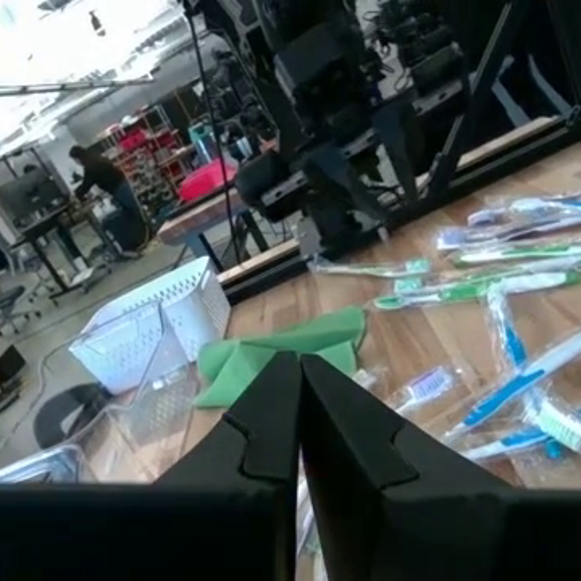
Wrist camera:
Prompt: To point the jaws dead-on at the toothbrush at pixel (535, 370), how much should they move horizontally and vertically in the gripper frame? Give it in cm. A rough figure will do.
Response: 18 centimeters right, 11 centimeters down

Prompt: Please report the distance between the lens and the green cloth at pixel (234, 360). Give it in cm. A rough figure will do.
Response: 54 centimeters

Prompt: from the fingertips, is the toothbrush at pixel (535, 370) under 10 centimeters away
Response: no

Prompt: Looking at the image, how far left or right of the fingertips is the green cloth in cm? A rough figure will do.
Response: 3 centimeters left

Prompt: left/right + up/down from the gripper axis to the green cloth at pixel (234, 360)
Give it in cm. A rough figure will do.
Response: 3 centimeters left, 19 centimeters down

